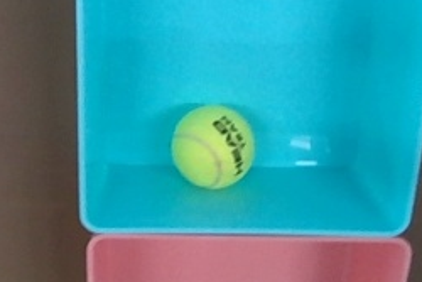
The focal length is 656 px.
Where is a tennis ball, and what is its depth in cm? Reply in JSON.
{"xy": [214, 146], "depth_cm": 50.5}
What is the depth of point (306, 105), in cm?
55.2
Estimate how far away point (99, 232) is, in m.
0.481
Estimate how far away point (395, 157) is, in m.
0.486
